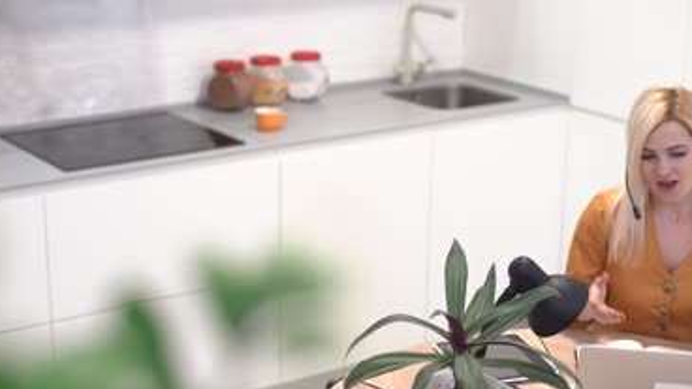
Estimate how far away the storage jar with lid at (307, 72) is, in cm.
380.9
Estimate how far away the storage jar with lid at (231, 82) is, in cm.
365.2
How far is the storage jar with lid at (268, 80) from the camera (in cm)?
371.3
